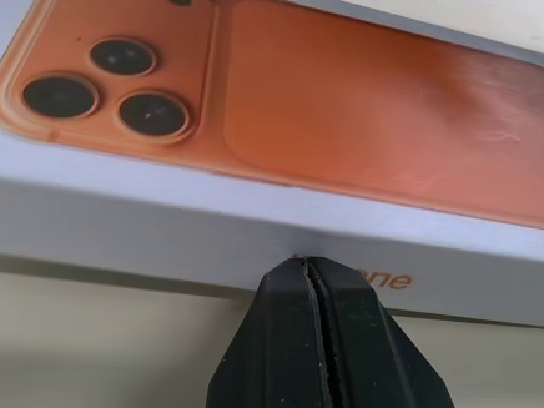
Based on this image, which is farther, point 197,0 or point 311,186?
point 197,0

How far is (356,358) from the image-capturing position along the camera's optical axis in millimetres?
63

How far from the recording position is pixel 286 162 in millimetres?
99

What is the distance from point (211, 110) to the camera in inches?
4.13

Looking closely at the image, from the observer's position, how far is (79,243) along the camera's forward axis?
0.311 ft

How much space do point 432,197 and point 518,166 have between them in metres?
0.03

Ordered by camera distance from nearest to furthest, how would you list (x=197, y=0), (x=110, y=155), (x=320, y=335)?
(x=320, y=335), (x=110, y=155), (x=197, y=0)

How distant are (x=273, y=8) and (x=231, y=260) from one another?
8.0 cm

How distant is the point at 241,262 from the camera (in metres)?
0.10

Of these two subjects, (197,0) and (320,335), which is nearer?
(320,335)

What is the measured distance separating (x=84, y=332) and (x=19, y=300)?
0.056 feet

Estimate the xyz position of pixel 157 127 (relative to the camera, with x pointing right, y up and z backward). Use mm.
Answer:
(-23, 15, -98)

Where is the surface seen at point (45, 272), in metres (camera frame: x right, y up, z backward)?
(-0.052, -0.016, -0.112)

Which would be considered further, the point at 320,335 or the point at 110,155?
the point at 110,155

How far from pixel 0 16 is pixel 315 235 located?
0.09m

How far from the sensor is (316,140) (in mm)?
106

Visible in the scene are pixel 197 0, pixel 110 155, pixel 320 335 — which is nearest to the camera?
pixel 320 335

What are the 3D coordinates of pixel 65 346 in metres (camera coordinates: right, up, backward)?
(-0.042, -0.029, -0.098)

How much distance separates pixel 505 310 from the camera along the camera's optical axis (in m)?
0.12

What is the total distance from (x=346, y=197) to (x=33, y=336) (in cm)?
7.0

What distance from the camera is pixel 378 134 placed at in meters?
0.11

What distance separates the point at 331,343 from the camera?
6.6 cm
